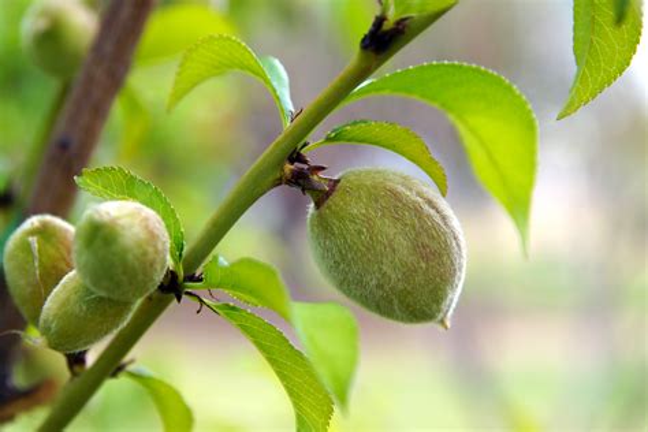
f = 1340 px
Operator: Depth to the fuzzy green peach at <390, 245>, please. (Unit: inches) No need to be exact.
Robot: 9 in
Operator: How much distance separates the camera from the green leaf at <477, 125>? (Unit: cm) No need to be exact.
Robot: 26 cm
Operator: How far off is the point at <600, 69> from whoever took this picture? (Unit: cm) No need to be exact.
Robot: 23 cm
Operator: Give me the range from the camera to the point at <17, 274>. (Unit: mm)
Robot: 255 mm
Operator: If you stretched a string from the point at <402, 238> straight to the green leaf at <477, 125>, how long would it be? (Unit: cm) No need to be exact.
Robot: 3 cm
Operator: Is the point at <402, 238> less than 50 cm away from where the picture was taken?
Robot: Yes
